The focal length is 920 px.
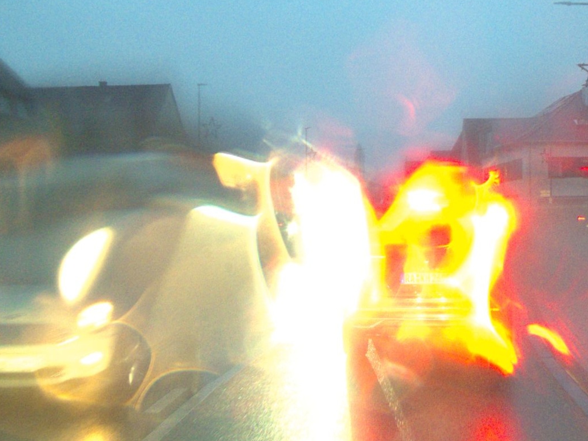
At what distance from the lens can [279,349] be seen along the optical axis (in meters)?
10.4

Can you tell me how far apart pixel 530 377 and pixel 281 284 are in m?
10.9

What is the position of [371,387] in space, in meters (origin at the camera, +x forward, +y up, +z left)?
(8.23, -1.42, -0.69)

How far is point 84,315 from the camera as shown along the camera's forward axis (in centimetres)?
826

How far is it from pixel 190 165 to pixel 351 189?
40.8m

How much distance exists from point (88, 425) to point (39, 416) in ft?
1.34

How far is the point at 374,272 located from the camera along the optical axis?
904 cm

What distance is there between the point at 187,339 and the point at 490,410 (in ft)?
15.1

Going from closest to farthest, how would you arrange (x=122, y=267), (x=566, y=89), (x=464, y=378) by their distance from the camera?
(x=464, y=378), (x=122, y=267), (x=566, y=89)

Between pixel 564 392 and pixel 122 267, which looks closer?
pixel 564 392

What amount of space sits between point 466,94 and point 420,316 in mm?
2109

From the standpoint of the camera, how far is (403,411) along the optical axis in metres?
7.25

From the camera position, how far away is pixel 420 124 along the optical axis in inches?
350

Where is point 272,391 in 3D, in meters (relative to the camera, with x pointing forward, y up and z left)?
(8.10, -1.42, 0.19)

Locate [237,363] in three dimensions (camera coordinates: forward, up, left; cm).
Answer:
(935, -136, 56)

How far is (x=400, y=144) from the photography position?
892 cm

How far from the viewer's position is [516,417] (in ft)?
22.4

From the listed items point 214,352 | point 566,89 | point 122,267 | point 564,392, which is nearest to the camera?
point 564,392

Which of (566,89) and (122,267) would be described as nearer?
(122,267)

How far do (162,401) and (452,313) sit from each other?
287cm

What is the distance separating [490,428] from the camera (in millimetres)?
6514

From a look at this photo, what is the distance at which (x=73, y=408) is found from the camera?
808 centimetres

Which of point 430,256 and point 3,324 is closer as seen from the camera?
point 3,324
